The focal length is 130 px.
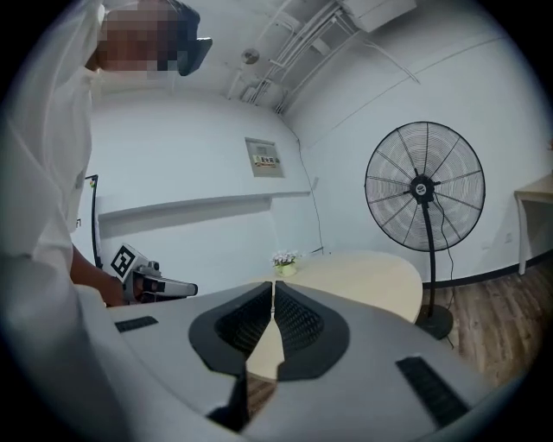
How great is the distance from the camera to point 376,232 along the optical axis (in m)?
1.28

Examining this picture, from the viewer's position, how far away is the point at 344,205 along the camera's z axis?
1559mm

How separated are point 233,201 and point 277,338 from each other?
123.8 cm

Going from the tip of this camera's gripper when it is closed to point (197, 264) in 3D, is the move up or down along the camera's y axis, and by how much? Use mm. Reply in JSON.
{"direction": "down", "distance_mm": 349}

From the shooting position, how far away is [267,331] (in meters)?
0.34

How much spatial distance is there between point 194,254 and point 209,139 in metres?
1.15

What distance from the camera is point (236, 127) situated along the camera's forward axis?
1.39 m

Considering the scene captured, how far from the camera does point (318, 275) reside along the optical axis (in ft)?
2.24

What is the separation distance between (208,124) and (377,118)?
6.154 ft

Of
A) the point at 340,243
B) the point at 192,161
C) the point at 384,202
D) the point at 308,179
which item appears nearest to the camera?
the point at 384,202

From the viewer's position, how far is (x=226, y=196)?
44.98 inches

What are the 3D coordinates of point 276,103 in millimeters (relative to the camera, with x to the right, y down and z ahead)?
(-10, -1960, 1807)

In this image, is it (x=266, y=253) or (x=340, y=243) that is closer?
(x=266, y=253)

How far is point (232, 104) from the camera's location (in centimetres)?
144.9

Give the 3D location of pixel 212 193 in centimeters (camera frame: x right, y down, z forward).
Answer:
(-55.7, -21.2, 107.1)

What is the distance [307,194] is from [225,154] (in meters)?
1.20

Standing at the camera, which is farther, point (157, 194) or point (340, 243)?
point (340, 243)

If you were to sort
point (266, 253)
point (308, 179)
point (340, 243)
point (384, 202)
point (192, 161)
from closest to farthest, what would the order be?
point (384, 202) < point (192, 161) < point (266, 253) < point (340, 243) < point (308, 179)

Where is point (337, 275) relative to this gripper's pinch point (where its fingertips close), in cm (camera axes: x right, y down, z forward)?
(31.9, 24.5, 49.9)

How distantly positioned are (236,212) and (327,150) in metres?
1.44

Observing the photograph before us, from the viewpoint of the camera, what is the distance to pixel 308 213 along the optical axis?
1760 mm

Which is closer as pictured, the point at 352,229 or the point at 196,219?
the point at 196,219

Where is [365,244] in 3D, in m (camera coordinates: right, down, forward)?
(1.079, 0.324, 1.389)

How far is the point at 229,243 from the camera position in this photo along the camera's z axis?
1.20 metres

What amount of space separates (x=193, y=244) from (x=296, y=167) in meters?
1.60

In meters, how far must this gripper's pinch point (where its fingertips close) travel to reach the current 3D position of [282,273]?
0.80

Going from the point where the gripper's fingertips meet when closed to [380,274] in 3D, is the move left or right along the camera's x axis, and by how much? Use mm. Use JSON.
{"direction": "right", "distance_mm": 452}
